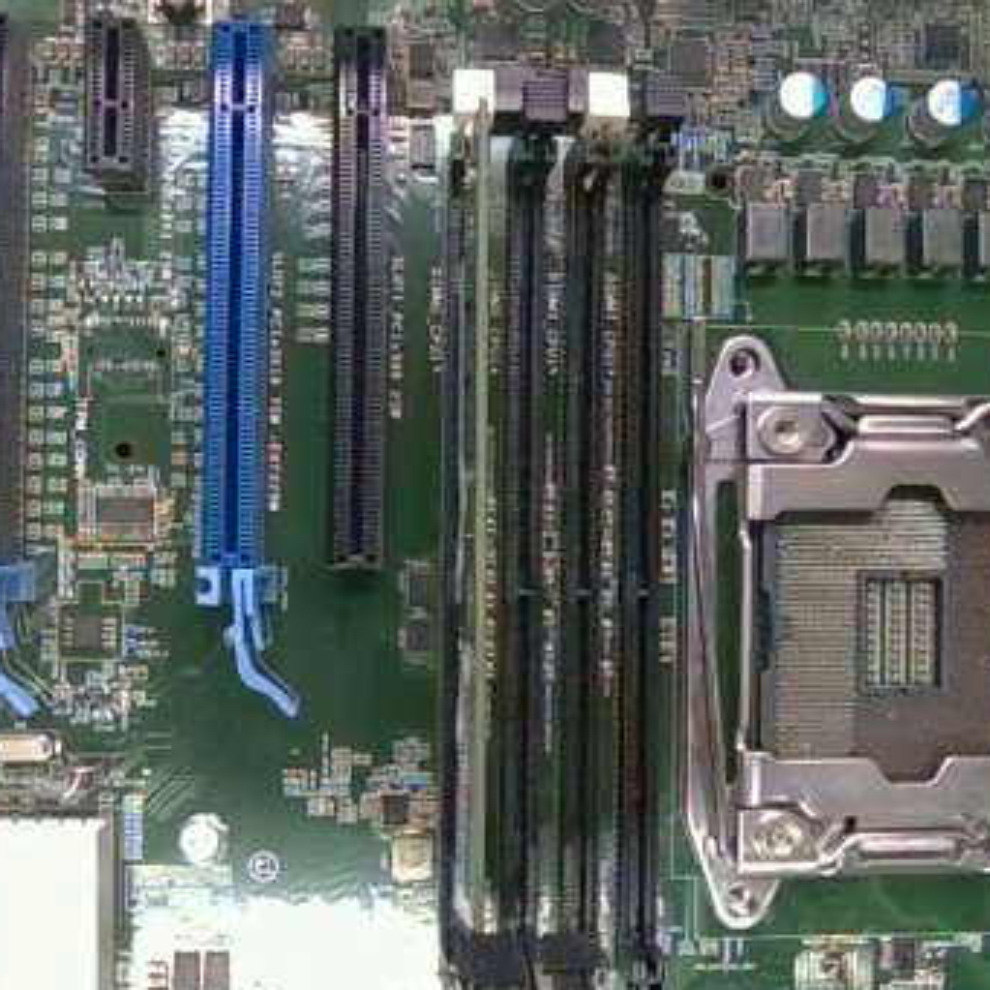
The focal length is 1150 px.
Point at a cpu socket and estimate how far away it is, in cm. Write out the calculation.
Location: (910, 701)
Endpoints: (910, 871), (916, 398)
Size in the image = √((916 − 910)² + (871 − 398)²) = 473 px
Real size ≈ 8.3 cm
Depth = focal length × real size / size in the image = 1150 × 8.3 / 473 = 20.2 cm
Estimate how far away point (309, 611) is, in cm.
19.7
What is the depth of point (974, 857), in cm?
20.1
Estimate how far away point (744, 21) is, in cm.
20.4
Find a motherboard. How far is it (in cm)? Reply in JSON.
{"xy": [373, 410], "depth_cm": 19.7}
